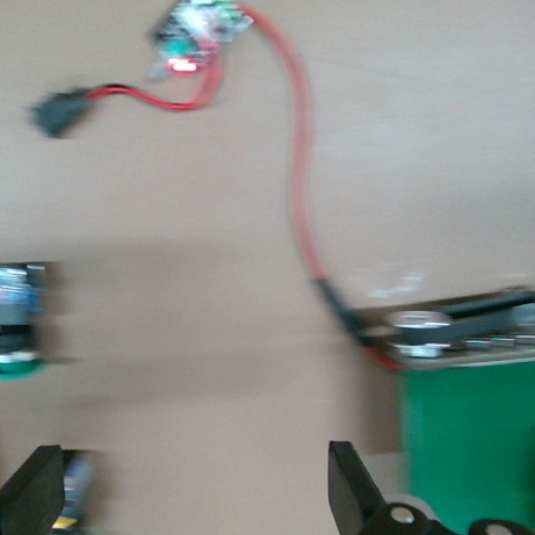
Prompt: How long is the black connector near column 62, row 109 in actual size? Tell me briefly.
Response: I'd say 3.7 cm.

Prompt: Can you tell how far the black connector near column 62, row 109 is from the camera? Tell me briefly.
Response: It's about 28.4 cm away.

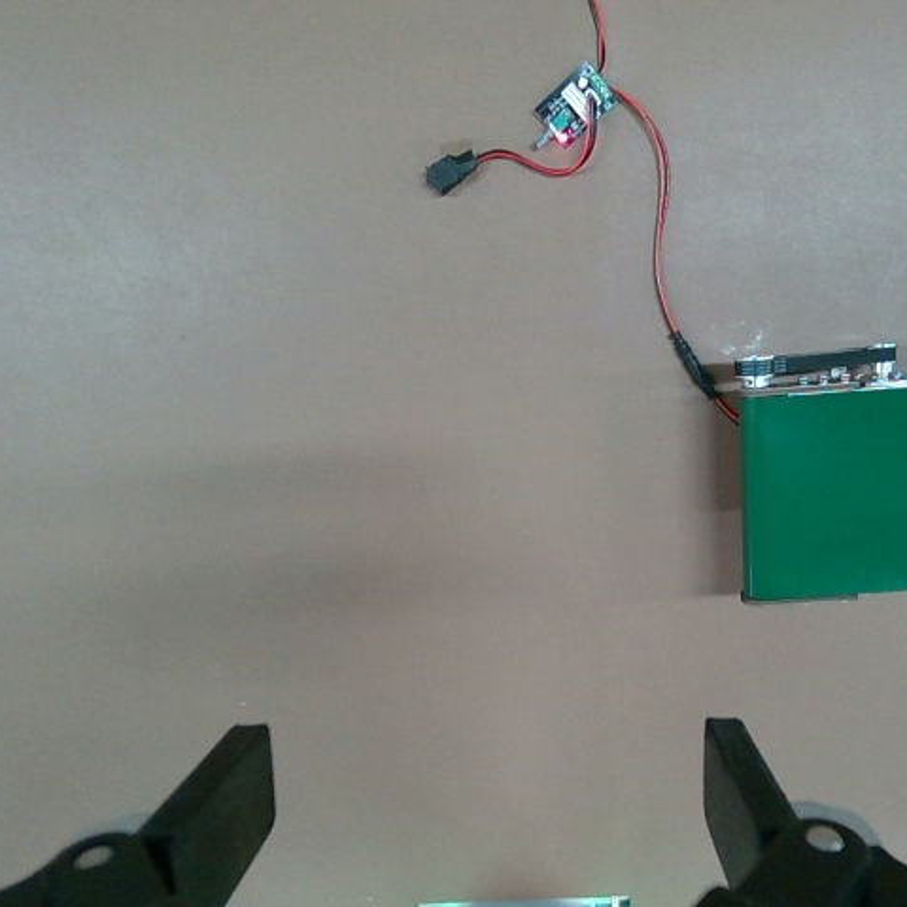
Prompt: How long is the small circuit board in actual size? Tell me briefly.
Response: I'd say 5.7 cm.

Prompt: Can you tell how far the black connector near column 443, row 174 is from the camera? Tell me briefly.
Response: It's about 53.1 cm away.

